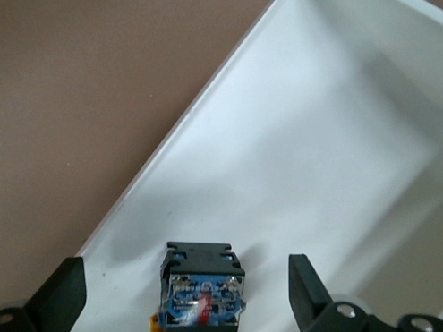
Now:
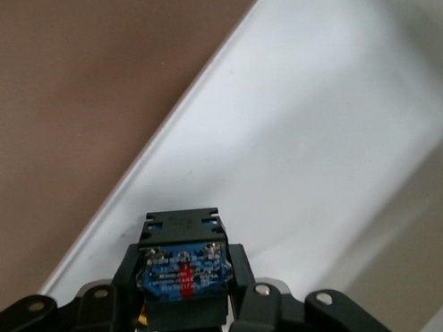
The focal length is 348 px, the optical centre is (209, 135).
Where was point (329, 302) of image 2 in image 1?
on the gripper
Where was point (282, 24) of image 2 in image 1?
[257, 71]
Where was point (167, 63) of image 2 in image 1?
[156, 95]
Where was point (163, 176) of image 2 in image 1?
[145, 213]
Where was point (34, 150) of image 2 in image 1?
[25, 178]
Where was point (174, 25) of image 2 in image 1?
[162, 59]
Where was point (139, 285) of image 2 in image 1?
on the gripper
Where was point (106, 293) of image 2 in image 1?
on the gripper
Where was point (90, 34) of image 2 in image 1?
[82, 67]
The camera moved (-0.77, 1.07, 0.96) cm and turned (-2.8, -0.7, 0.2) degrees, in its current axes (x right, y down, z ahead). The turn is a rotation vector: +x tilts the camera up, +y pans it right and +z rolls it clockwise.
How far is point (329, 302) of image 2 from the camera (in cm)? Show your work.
In image 1: it moves with the camera, so can't triangulate
Depth ≈ 10.6 cm
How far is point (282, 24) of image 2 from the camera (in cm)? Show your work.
In image 1: (257, 71)
Lens distortion: small
Without the rotation = (257, 71) rotated by (2.8, 0.7, -0.2) degrees = (262, 53)
Parallax in y = 53 - 24 = 29 px
Pixels from centre = 53 - 135 = -82 px
Depth = (focal length * move down - pixels from centre * move ahead) / parallax = (348 * 1.07 - (-82) * 0.96) / 29 = (372.36 - (-78.72)) / 29 = 451.08 / 29 = 15.6 cm
